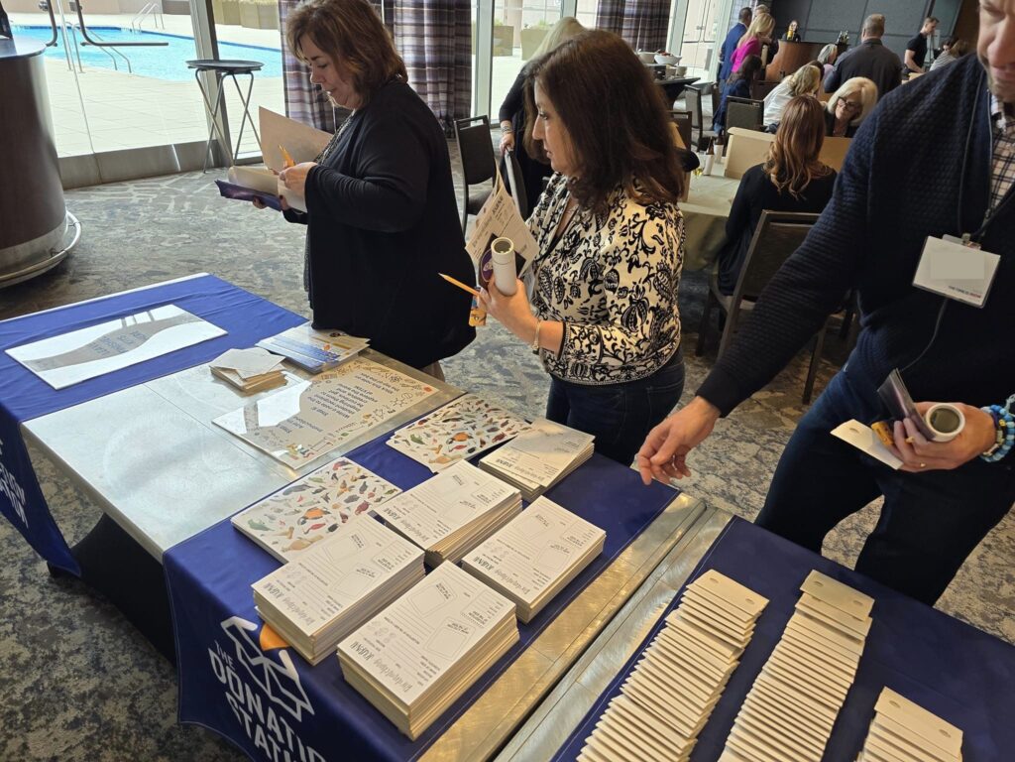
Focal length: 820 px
**Question:** Which is more close to camera, the illustrated paper card near column 325, row 411 or the name badge?
**Answer:** the name badge

**Question:** Which is more close to camera, the dark trousers near column 619, row 409 or the card with colorful icons near column 313, row 508?
**Answer:** the card with colorful icons

**Question:** The card with colorful icons near column 313, row 508 — real length? Report lengths in cm. Round it.
**Answer:** 23cm

**Question:** Is the breadth of the name badge smaller than 20cm? Yes or no?
**Answer:** yes

**Question:** What is the distance between the card with colorful icons near column 313, row 508 and the illustrated paper card near column 325, row 411, measured point to point? Report lengths in cm. Round it.
**Answer:** 30cm

**Question:** What is the distance between the camera and the woman with long brown hair near column 603, row 247? Report lengths in cm. Round it.
**Answer:** 135cm

